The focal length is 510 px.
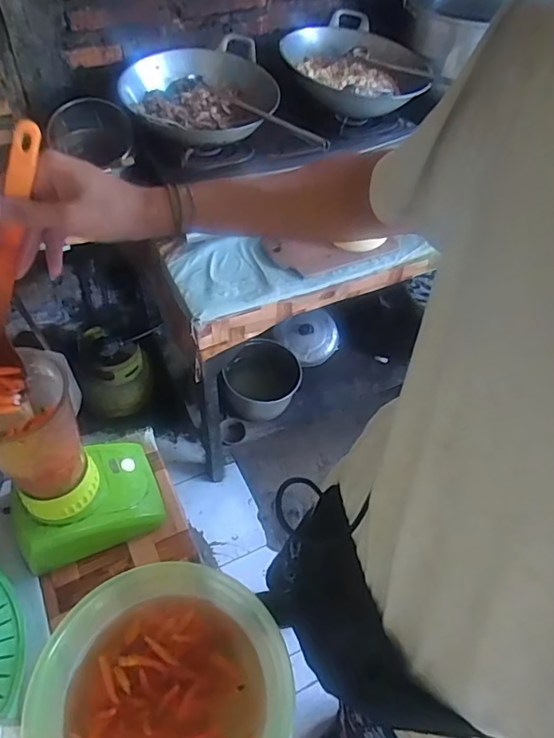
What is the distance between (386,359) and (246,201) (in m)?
1.39

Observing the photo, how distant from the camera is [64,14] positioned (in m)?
1.13

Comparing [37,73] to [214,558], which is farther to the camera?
[214,558]

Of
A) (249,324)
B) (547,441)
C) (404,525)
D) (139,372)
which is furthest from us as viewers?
(139,372)

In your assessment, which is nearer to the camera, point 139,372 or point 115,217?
point 115,217

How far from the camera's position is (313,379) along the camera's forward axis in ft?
5.79

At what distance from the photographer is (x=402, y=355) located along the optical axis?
1.80m

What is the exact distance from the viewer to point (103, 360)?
63.20 inches

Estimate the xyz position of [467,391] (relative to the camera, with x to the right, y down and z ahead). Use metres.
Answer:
(0.127, 0.015, 0.340)

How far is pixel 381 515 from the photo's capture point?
46.6 centimetres

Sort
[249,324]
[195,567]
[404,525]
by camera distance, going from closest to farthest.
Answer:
1. [404,525]
2. [195,567]
3. [249,324]

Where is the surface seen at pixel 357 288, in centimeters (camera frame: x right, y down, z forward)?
(19.1, -19.1, 121.7)

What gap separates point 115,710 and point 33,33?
4.251ft

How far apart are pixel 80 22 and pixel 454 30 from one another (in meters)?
0.89

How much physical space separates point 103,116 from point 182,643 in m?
1.23

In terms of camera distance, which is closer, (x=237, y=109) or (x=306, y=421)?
(x=237, y=109)

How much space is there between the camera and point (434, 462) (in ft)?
1.26

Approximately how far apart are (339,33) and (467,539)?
1398 millimetres

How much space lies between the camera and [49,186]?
1.420 ft

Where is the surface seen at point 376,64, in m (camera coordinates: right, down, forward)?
(0.253, -0.772, 1.315)

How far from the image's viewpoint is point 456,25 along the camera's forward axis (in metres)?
1.28

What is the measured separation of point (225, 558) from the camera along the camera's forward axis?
5.047 ft

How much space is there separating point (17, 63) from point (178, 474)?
118.9 cm
